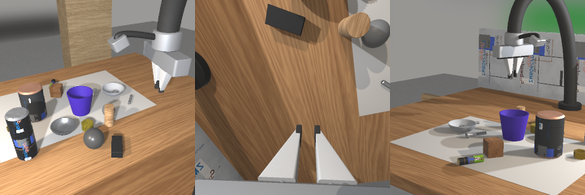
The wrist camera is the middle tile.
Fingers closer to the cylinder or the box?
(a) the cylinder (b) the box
(a)

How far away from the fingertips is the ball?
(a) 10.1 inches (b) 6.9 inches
(b)

